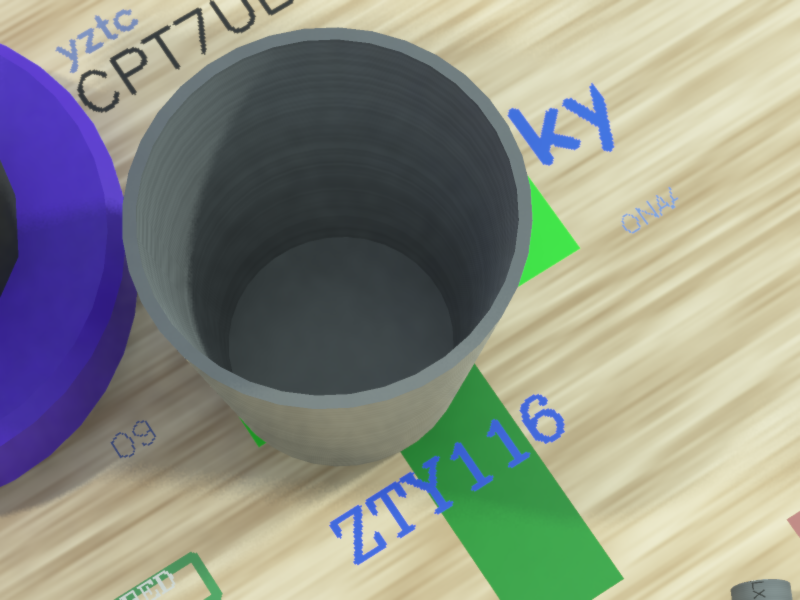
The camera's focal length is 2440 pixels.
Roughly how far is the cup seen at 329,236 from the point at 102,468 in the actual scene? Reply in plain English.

About 8.2 cm apart.

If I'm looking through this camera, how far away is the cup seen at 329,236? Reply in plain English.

Depth: 61.7 cm.

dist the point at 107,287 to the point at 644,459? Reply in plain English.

Roughly 13.8 cm in a straight line.

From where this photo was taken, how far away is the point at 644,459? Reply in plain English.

It's about 60.1 cm away.

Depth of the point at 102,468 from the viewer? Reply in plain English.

Its depth is about 60.2 cm.

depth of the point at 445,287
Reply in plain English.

Roughly 60.7 cm from the viewpoint.

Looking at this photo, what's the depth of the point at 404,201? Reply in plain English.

Somewhere near 59.3 cm.

